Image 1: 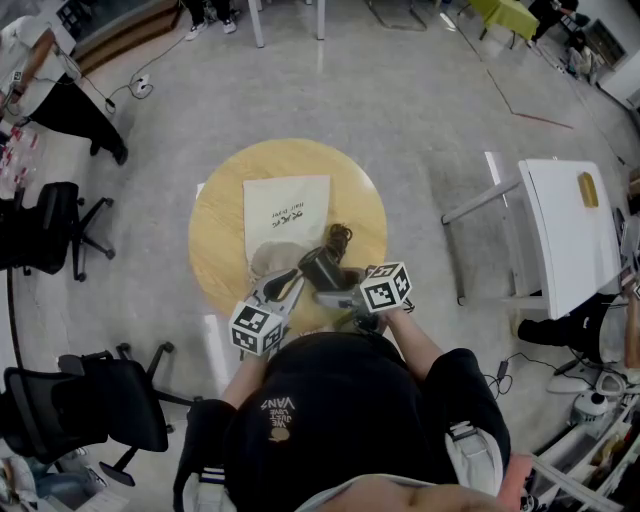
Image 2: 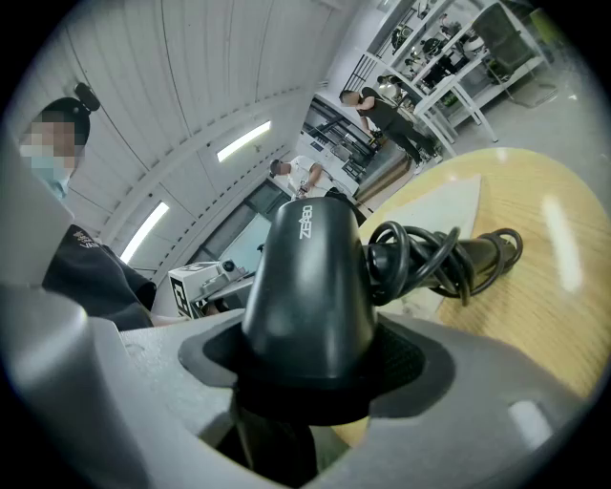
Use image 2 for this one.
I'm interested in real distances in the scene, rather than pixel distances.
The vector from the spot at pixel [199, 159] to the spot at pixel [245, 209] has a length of 2.0 meters.
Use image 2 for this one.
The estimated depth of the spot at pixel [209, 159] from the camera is 2.1 meters.
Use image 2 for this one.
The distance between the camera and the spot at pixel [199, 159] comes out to 1.9 meters.
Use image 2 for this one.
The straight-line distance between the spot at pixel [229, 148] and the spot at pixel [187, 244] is 2.5 meters.
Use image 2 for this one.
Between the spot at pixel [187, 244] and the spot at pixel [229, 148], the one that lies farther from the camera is the spot at pixel [187, 244].
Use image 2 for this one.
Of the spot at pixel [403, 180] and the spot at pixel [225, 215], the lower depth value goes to the spot at pixel [403, 180].
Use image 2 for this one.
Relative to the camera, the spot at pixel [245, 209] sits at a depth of 3.8 meters.
